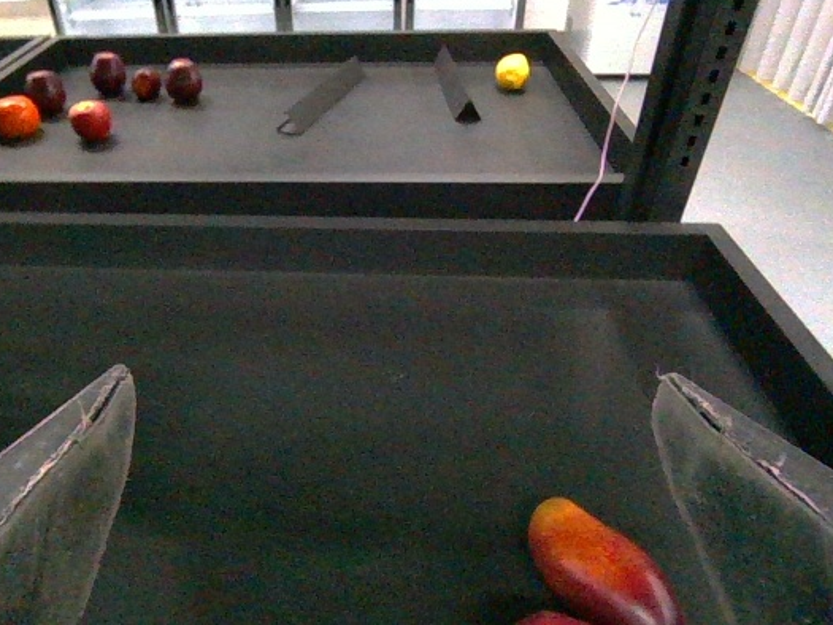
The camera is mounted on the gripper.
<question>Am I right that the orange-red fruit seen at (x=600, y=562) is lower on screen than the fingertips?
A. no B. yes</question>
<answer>B</answer>
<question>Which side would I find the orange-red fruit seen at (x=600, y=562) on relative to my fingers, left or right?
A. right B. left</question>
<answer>A</answer>
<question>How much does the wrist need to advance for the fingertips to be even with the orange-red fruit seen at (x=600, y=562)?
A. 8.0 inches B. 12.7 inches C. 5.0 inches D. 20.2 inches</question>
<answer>A</answer>
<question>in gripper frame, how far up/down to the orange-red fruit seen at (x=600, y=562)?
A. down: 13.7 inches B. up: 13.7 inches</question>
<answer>A</answer>
